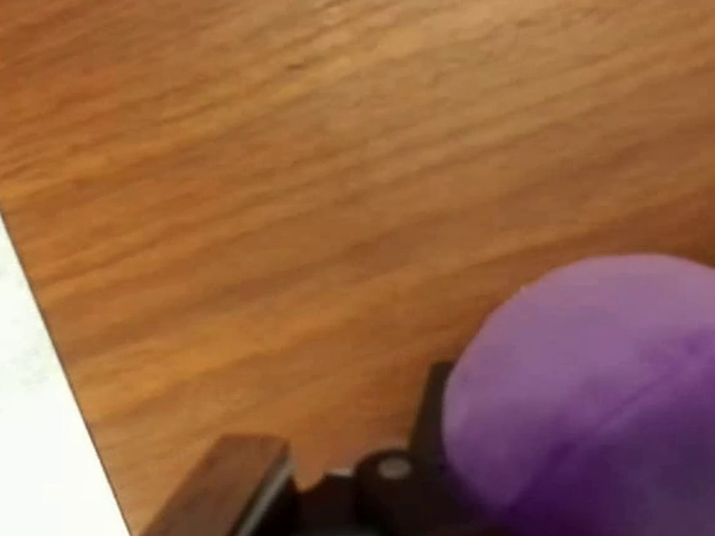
> Depth to the surface at (58, 386), please. Use millimetres. Digits only.
1099
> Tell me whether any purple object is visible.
Yes, there is a rounded purple object at the lower right.
> Depth reading at the point at pixel (648, 426)? Use millimetres. Digits only.
112
> What's the z-distance of the surface at (257, 500) from the camera? Use millimetres. Digits only.
114
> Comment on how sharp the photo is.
The photo is rather soft and blurry, especially near the bottom edge.
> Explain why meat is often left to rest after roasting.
Resting lets the juices settle back through the meat, so less is lost when it is carved.
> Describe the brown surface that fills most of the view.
A flat surface with wood grain
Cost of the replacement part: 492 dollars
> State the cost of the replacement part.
The replacement part costs 492 dollars.
